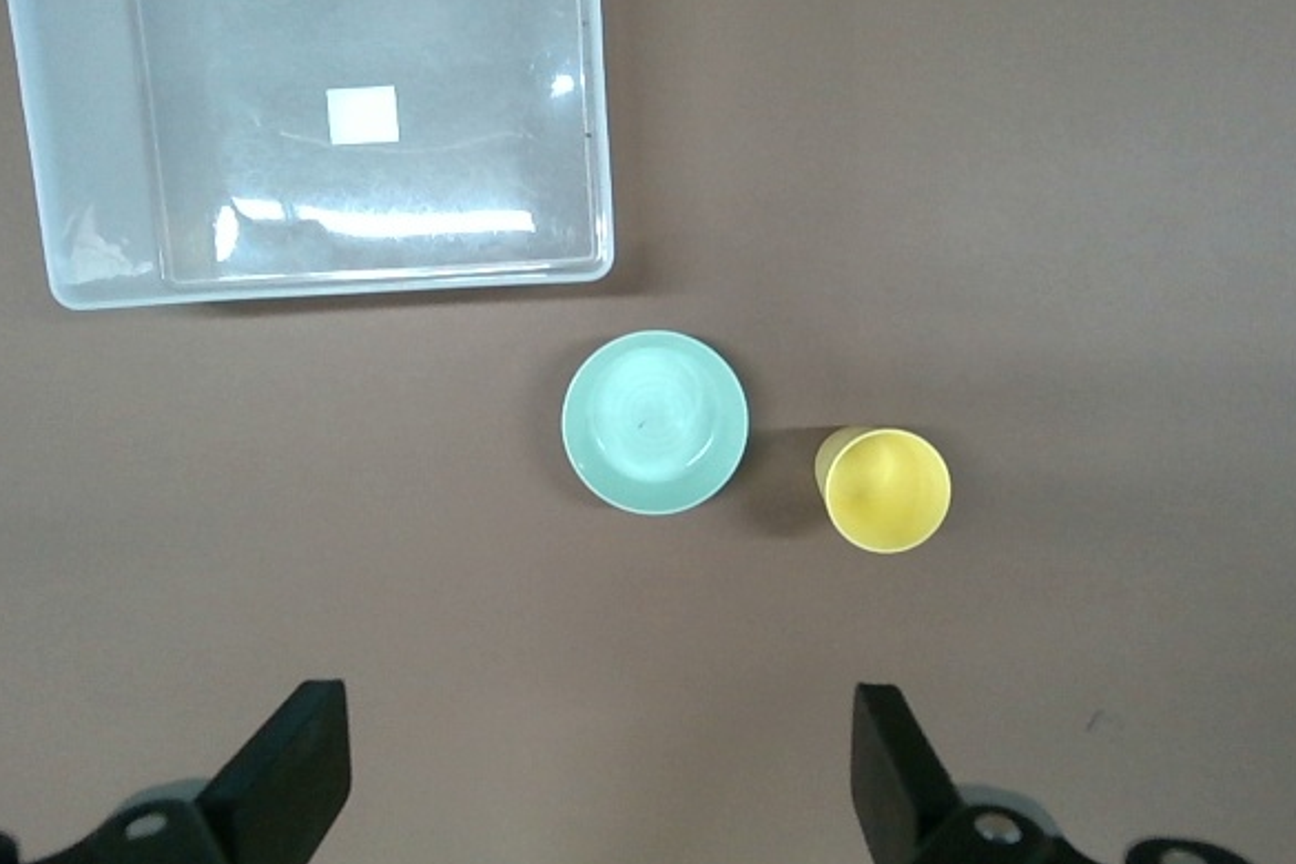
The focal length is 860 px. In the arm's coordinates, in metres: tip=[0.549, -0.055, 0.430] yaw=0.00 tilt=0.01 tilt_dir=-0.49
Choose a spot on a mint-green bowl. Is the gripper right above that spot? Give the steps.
Mint-green bowl: pixel (654, 406)
Spot straight below the gripper: (632, 441)
Gap right in the picture ≈ 0.015 m
Gap up in the picture ≈ 0.025 m
Picture right, in the arm's axes = (cos(yaw), sin(yaw)) = (cos(0.00), sin(0.00)) = (1.000, 0.000)
Picture up, in the arm's axes = (-sin(yaw), cos(yaw)) = (0.000, 1.000)
Move = gap right * picture right + gap up * picture up = 0.015 * (1.000, 0.000) + 0.025 * (0.000, 1.000) = (0.015, 0.025) m
Goal = tip + move = (0.549, -0.055) + (0.015, 0.025) = (0.564, -0.030) m
Length of the move = sqrt(0.015^2 + 0.025^2) = 0.029 m
Lined up (within 0.02 m)? 0.029 >= 0.02, so no
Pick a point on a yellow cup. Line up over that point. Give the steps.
Yellow cup: pixel (885, 484)
Spot straight below the gripper: (632, 441)
Gap right in the picture ≈ 0.169 m
Gap up in the picture ≈ -0.029 m
Picture right, in the arm's axes = (cos(yaw), sin(yaw)) = (cos(0.00), sin(0.00)) = (1.000, 0.000)
Picture up, in the arm's axes = (-sin(yaw), cos(yaw)) = (0.000, 1.000)
Move = gap right * picture right + gap up * picture up = 0.169 * (1.000, 0.000) + (-0.029) * (0.000, 1.000) = (0.169, -0.029) m
Goal = tip + move = (0.549, -0.055) + (0.169, -0.029) = (0.718, -0.084) m
Length of the move = sqrt(0.169^2 + (-0.029)^2) = 0.171 m
Lined up before the move (within 0.02 m)? 0.171 >= 0.02, so no
